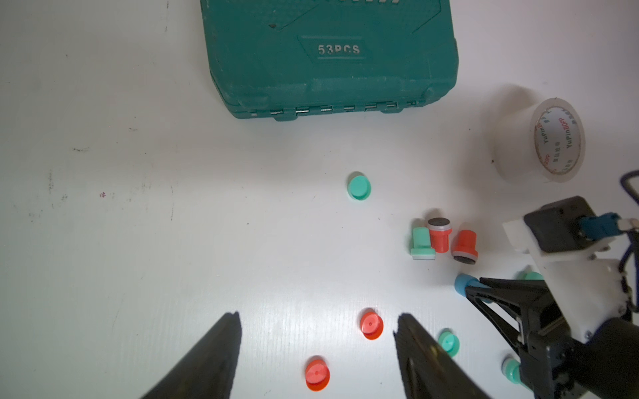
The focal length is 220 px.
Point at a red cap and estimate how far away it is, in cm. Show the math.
Location: (371, 325)
Edges: (364, 314), (379, 336)
Apparent size = sqrt((379 - 364)**2 + (336 - 314)**2) = 27 px
Physical size ~ 2.9 cm
Distance from the camera = focal length * physical size / apparent size = 220 * 2.9 / 27 = 23.6 cm
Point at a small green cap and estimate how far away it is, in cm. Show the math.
Location: (358, 185)
Edges: (359, 175), (359, 200)
Apparent size = 200 - 175 = 25 px
Physical size ~ 2.7 cm
Distance from the camera = focal length * physical size / apparent size = 220 * 2.7 / 25 = 23.8 cm
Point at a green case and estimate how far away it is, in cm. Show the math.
Location: (303, 57)
Edges: (208, 60), (458, 60)
Apparent size = 458 - 208 = 250 px
Physical size ~ 23.8 cm
Distance from the camera = focal length * physical size / apparent size = 220 * 23.8 / 250 = 20.9 cm
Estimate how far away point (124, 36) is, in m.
0.208
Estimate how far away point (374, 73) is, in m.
0.207
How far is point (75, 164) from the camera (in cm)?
19.7
